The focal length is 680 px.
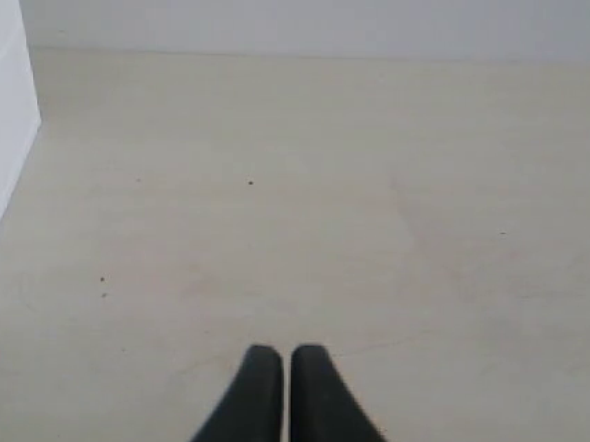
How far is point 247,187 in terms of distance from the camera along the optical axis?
453 mm

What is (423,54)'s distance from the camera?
0.65 m

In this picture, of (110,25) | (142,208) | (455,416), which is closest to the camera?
(455,416)

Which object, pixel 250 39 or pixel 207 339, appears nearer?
pixel 207 339

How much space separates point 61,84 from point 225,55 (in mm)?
153

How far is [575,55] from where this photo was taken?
66.1 centimetres

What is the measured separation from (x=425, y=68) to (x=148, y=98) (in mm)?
263

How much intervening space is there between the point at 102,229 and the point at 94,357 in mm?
103

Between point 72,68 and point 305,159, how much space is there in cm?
24.3

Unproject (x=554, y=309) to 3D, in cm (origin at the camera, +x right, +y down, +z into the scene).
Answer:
(14.1, 4.8, 37.1)

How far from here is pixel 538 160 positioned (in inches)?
19.99

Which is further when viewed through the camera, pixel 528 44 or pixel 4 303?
pixel 528 44

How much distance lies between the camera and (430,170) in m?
0.48

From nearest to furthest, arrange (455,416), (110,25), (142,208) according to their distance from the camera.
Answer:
1. (455,416)
2. (142,208)
3. (110,25)

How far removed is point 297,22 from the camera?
625mm

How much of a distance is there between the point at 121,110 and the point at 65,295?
0.22m

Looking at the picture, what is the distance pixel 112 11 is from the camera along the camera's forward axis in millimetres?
618

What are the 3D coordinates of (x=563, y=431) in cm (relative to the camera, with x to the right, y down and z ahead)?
(11.9, 9.4, 30.5)

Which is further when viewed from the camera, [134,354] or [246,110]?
[246,110]

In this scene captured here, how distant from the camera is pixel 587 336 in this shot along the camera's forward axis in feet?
1.16

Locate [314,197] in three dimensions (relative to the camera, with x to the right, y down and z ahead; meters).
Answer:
(0.013, -0.016, 0.448)

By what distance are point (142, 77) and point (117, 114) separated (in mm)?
71

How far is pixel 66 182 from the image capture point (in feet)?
1.46
